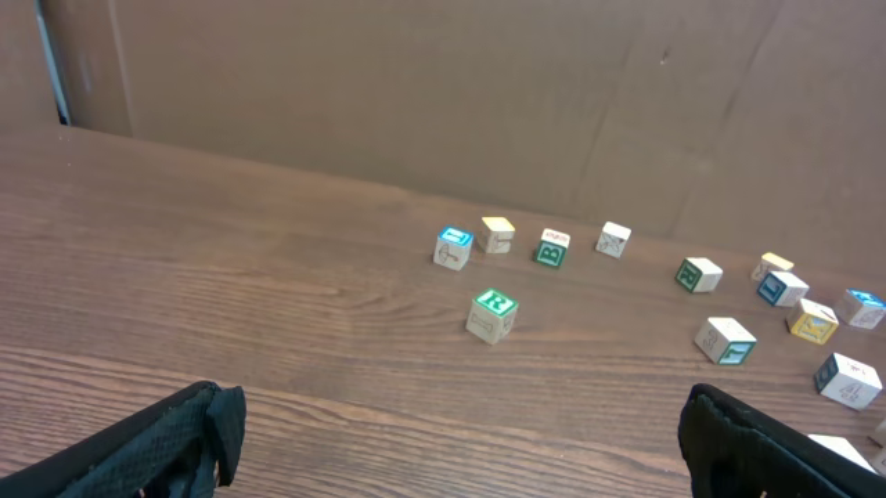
[request] If a sheet slid horizontally across the camera's lens and covered the blue-lettered cube at (453, 240) before the pale cube at (847, 381), which side did it come in from, right or left?
[reply] Left.
[request] If the gripper was sweeping rightward in the camera view to line up with the pale cube at (847, 381) and stopped now, which describes its error, overshot or stopped short?
[reply] Stopped short.
[request] Scanning the photo bottom row first and moving up, which gets encountered earlier, the blue-lettered cube at (453, 240) or the pale cube at (847, 381)?
[reply] The pale cube.
